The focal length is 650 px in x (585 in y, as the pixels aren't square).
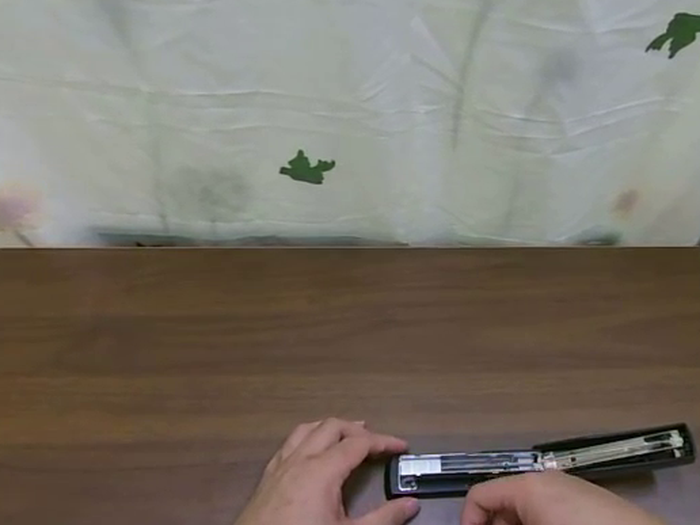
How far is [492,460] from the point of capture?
1.572 ft

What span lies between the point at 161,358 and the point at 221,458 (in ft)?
0.391

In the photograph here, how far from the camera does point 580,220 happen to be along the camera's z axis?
2.022ft

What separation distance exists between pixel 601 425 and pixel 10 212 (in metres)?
0.566

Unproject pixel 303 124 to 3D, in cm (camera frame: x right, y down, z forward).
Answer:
(-3.8, -13.1, 56.3)

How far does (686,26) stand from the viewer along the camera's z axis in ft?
1.491

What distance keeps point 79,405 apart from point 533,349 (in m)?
0.374

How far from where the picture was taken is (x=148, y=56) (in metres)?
0.516

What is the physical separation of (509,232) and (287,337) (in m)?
0.237

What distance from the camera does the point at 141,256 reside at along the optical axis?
0.672 meters

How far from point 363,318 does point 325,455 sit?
16.3cm

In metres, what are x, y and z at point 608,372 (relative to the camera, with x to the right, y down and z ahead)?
(0.224, 0.107, 0.541)

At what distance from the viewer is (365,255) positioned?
64.3 centimetres

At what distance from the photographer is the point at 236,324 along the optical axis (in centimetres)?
60.8

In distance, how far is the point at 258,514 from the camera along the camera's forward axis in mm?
439

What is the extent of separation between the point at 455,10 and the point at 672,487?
436mm

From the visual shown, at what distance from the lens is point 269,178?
0.624 metres

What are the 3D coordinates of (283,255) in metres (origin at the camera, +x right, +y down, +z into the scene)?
(-0.062, -0.008, 0.656)
